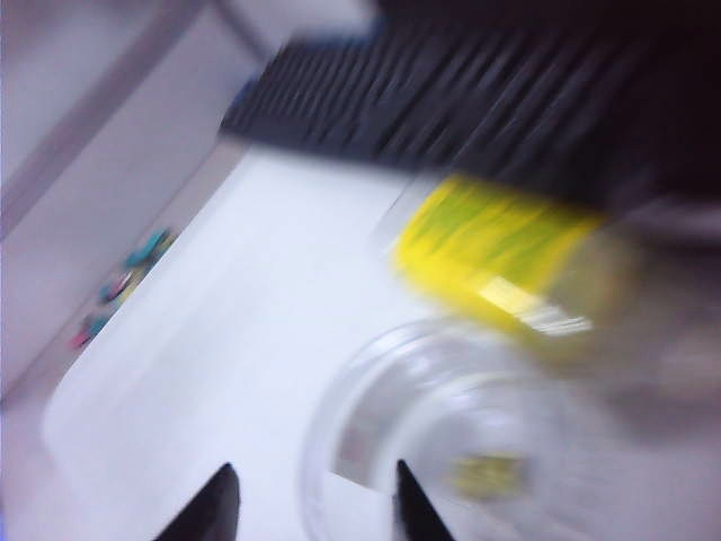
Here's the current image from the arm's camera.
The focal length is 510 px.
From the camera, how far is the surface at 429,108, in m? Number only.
0.358
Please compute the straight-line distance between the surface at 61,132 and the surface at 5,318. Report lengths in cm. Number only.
23.8
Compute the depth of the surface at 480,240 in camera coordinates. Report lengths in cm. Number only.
22.4
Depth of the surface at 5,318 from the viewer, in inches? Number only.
24.8
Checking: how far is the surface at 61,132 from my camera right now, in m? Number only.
0.620
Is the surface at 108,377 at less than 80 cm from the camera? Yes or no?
Yes.
